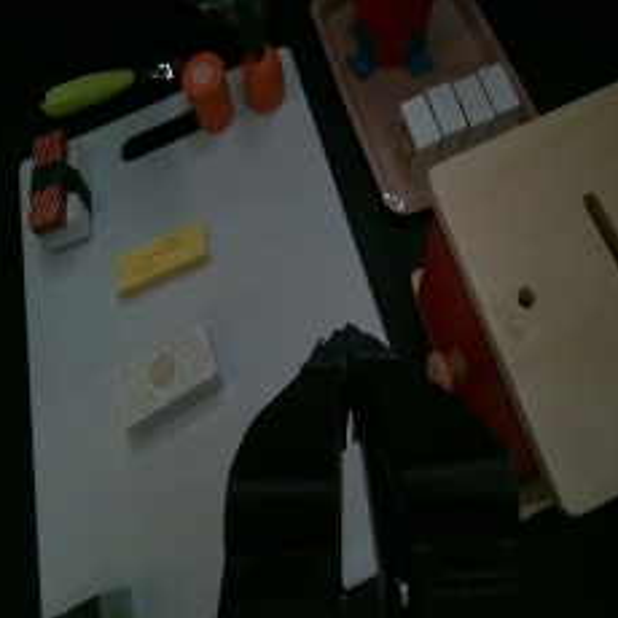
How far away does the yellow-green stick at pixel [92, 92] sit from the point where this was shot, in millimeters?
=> Roughly 396 millimeters from the viewpoint.
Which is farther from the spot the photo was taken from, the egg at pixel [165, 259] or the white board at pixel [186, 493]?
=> It's the egg.
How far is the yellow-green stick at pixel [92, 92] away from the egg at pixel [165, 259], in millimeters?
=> Roughly 166 millimeters.
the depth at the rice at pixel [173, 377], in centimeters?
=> It's about 29.2 centimeters away.
